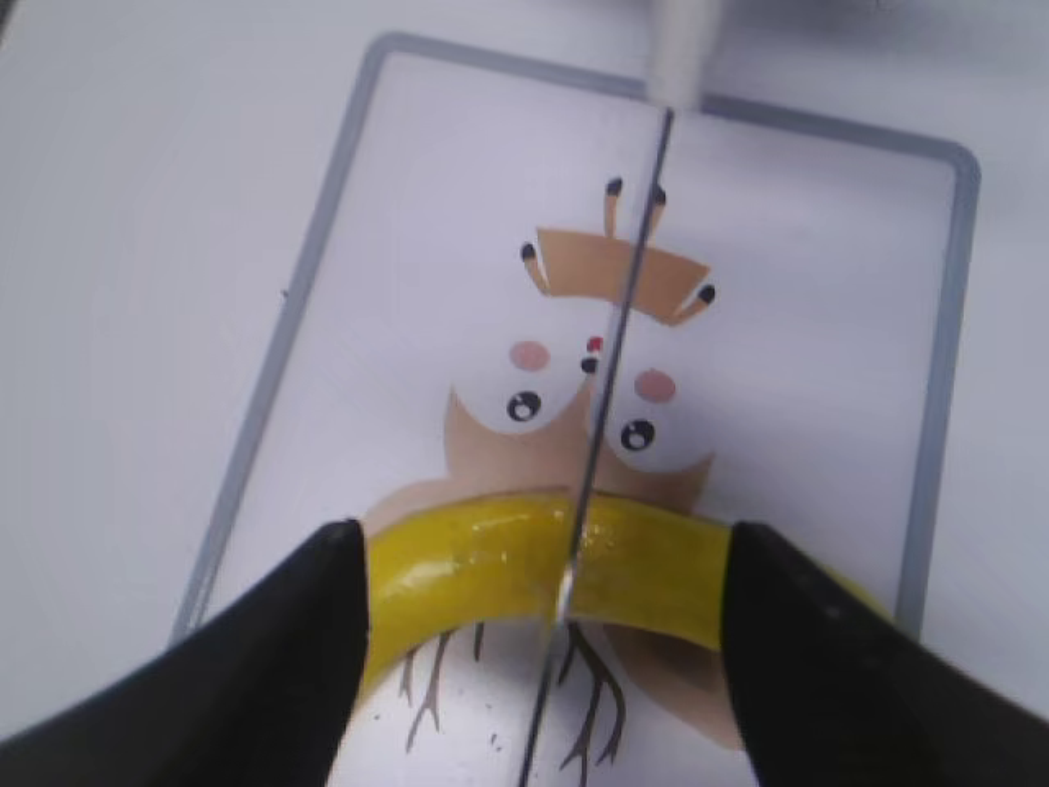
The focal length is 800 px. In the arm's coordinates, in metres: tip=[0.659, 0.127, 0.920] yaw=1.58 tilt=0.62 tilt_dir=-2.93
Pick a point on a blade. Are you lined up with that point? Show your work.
Blade: pixel (620, 315)
Going straight down, the gripper lands at: (589, 583)
Gap right in the picture ≈ 0.009 m
Gap up in the picture ≈ 0.085 m
Picture right, in the arm's axes = (cos(yaw), sin(yaw)) = (cos(1.58), sin(1.58)) = (-0.009, 1.000)
Picture up, in the arm's axes = (-sin(yaw), cos(yaw)) = (-1.000, -0.009)
Move = gap right × picture right + gap up × picture up = 0.009 × (-0.009, 1.000) + 0.085 × (-1.000, -0.009) = (-0.085, 0.008) m
Target = tip + move = (0.659, 0.127) + (-0.085, 0.008) = (0.574, 0.135) m
Length of the move = √((-0.085)² + 0.008²) = 0.085 m
Lined up (within 0.02 m)? 0.085 ≥ 0.02, so no
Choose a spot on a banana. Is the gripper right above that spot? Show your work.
Banana: pixel (461, 564)
Going straight down, the gripper lands at: (589, 583)
Gap right in the picture ≈ -0.035 m
Gap up in the picture ≈ 0.004 m
Picture right, in the arm's axes = (cos(yaw), sin(yaw)) = (cos(1.58), sin(1.58)) = (-0.009, 1.000)
Picture up, in the arm's axes = (-sin(yaw), cos(yaw)) = (-1.000, -0.009)
Move = gap right × picture right + gap up × picture up = -0.035 × (-0.009, 1.000) + 0.004 × (-1.000, -0.009) = (-0.004, -0.035) m
Target = tip + move = (0.659, 0.127) + (-0.004, -0.035) = (0.655, 0.092) m
Length of the move = √((-0.004)² + (-0.035)²) = 0.035 m
Lined up (within 0.02 m)? 0.035 ≥ 0.02, so no
